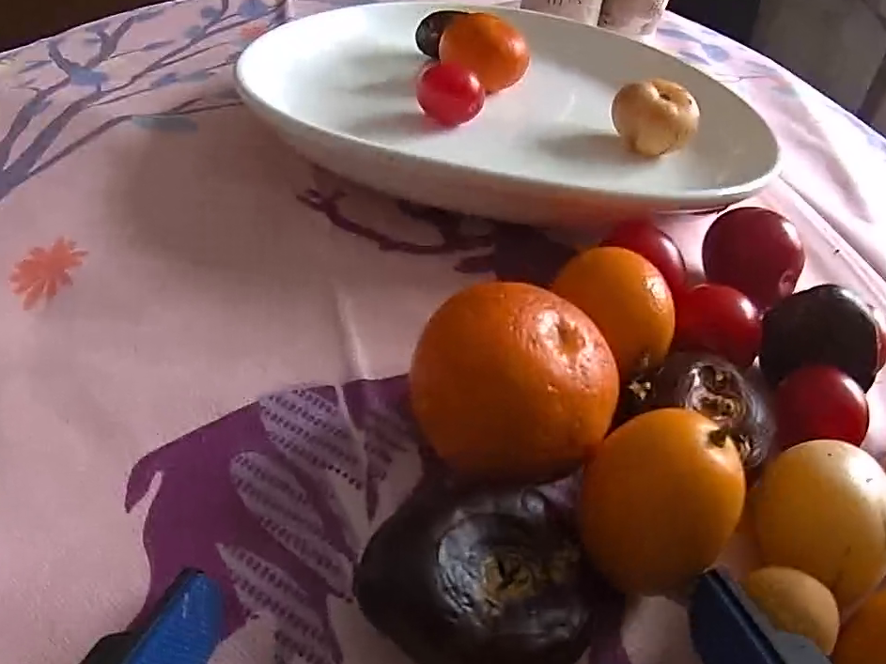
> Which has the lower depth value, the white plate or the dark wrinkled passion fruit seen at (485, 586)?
The dark wrinkled passion fruit
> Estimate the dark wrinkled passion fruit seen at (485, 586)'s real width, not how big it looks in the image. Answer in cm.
4.5 centimetres
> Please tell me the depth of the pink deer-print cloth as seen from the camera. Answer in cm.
14.9 centimetres
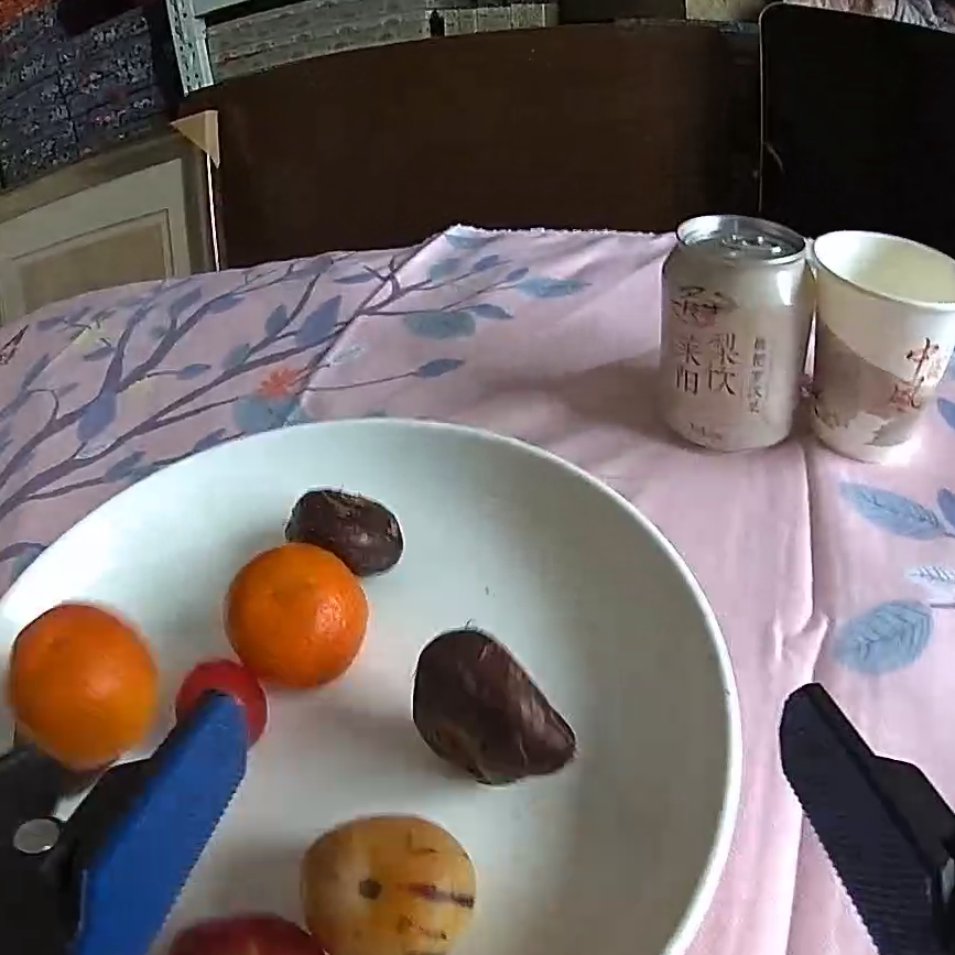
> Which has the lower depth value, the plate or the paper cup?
The plate
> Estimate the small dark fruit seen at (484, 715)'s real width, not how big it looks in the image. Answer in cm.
4.2 centimetres
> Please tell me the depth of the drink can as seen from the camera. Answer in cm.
23.3 centimetres
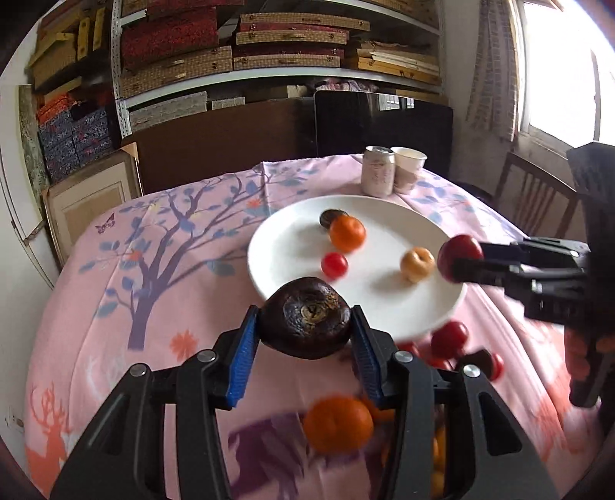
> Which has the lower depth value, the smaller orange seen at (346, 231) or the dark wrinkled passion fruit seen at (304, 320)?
The dark wrinkled passion fruit
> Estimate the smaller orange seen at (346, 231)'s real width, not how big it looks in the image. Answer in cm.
4.4 centimetres
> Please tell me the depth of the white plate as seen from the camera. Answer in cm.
29.6 centimetres
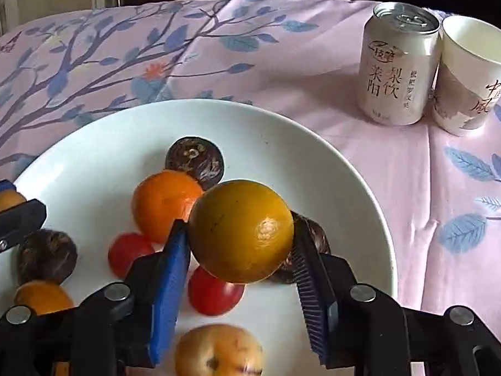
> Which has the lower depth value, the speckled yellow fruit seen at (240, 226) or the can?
The speckled yellow fruit
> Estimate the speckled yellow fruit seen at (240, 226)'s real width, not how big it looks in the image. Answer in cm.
3.5 centimetres
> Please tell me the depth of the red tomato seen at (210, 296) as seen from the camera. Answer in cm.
15.5 centimetres
